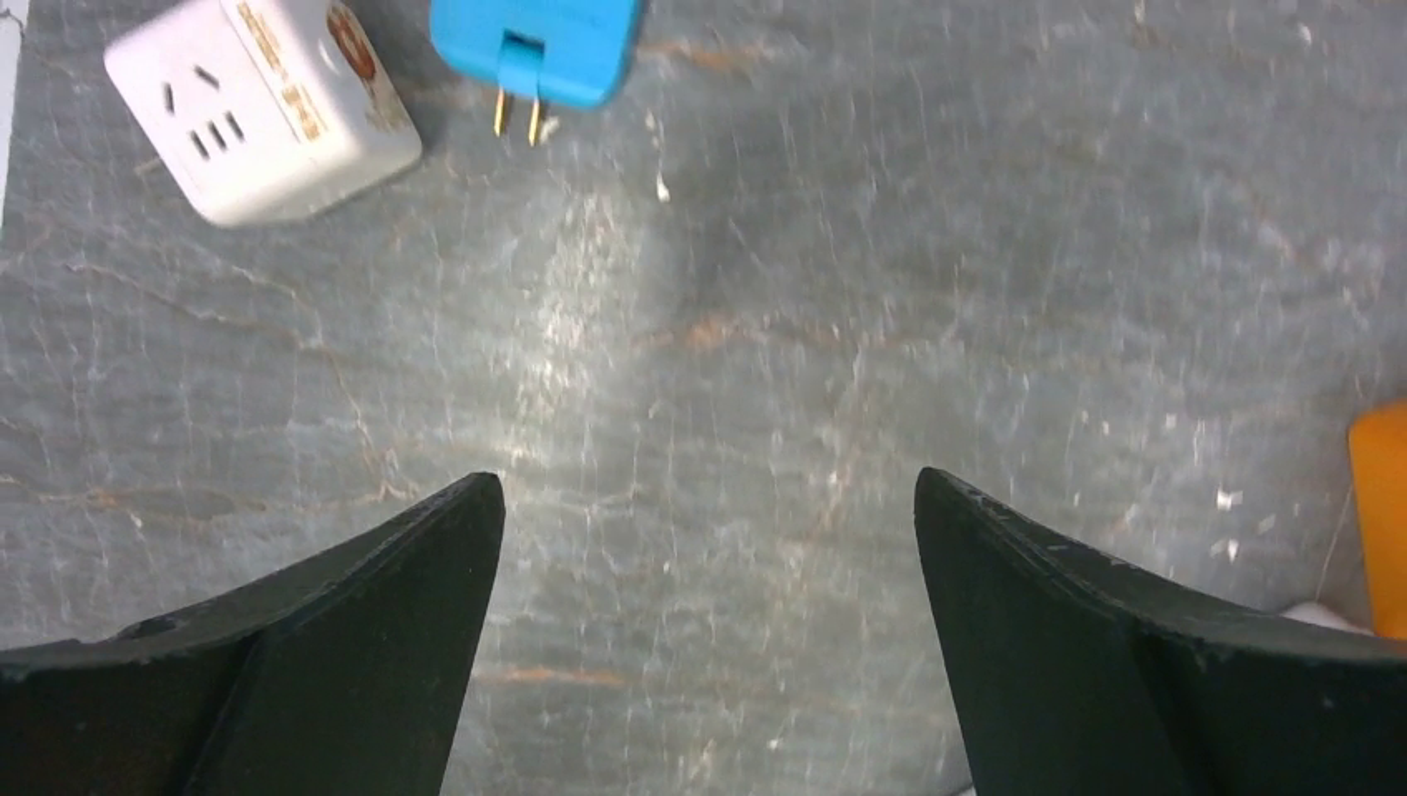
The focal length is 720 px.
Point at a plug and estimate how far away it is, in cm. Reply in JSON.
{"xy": [251, 82], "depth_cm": 20.4}
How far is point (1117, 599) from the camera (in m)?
0.08
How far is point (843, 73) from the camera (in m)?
0.26
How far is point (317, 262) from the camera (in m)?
0.28
